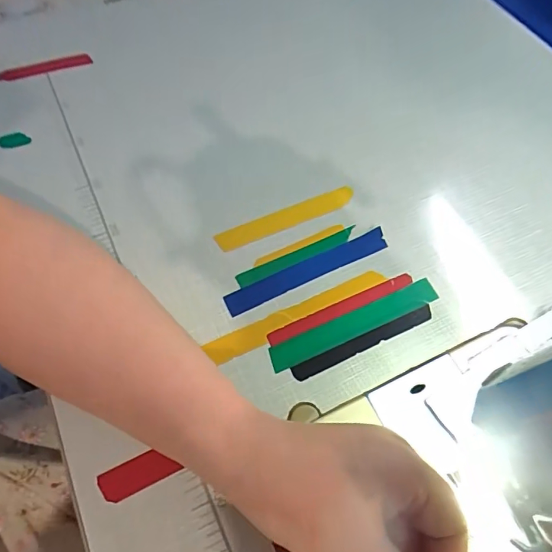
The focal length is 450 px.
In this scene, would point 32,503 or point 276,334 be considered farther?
point 32,503

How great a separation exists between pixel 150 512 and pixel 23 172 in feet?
0.90

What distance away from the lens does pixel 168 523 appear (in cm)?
23.9

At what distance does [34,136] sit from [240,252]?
0.21 metres

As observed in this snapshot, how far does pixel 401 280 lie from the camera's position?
314mm

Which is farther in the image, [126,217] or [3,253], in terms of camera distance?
[126,217]

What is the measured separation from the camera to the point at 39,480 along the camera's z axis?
372mm

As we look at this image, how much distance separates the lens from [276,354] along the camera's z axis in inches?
11.25

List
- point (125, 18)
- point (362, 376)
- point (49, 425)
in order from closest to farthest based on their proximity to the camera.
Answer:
point (362, 376), point (49, 425), point (125, 18)

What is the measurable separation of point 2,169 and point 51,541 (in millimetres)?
308

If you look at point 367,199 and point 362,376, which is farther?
point 367,199

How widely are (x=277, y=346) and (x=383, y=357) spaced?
2.67 inches

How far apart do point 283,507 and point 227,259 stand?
172mm

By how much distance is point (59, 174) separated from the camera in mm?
352

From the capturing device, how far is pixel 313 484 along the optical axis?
0.615 feet

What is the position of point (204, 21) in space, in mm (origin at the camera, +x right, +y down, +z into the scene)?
(-85, -304, 534)

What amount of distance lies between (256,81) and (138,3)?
10.94 inches

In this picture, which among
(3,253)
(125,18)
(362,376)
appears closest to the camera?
(3,253)

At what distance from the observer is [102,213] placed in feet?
1.10

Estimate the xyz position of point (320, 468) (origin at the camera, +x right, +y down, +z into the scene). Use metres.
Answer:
(0.019, 0.082, 0.190)

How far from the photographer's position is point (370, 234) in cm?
32.8

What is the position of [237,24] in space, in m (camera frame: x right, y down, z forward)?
(-0.046, -0.298, 0.531)

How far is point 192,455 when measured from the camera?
0.683ft
